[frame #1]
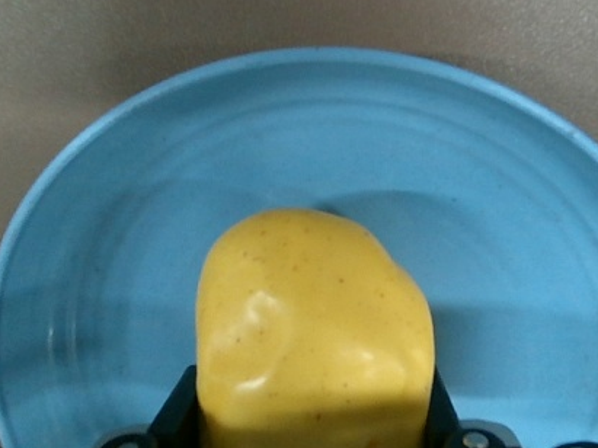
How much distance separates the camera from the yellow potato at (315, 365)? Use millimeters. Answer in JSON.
{"result_mm": 112}
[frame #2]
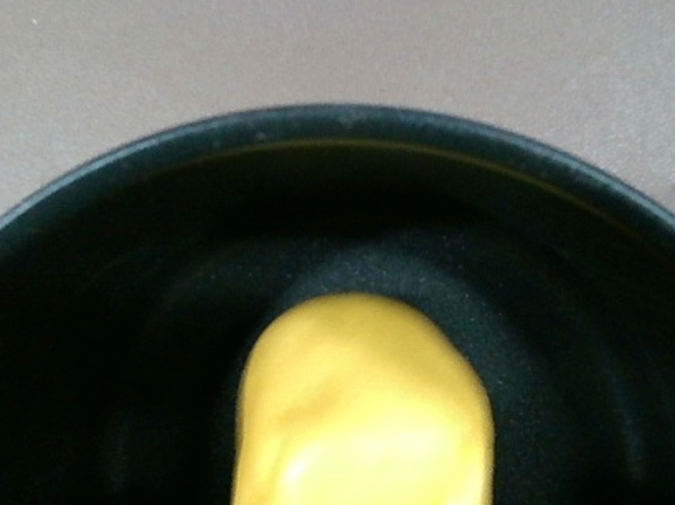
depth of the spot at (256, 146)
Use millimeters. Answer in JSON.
{"result_mm": 93}
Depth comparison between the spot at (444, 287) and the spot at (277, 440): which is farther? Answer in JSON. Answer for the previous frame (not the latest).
{"result": "spot at (444, 287)"}
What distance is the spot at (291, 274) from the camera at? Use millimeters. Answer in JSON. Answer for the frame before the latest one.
{"result_mm": 115}
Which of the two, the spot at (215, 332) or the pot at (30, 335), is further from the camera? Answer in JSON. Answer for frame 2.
{"result": "spot at (215, 332)"}
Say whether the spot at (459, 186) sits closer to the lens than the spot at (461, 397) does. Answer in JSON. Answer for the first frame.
{"result": true}
